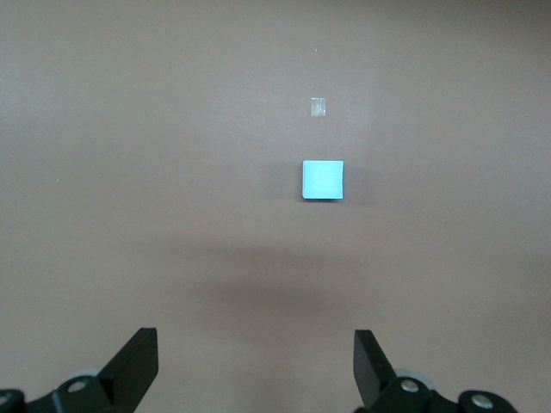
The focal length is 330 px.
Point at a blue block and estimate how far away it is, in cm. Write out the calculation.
Position in the image: (322, 181)
Endpoints: (302, 180), (343, 180)
Span in pixels = 343 − 302 = 41 px
Physical span ≈ 6.5 cm
Depth = focal length × physical span / span in pixels = 330 × 6.5 / 41 = 52.3 cm
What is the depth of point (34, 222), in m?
0.605
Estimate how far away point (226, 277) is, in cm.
60.9
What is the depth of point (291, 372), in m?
0.627
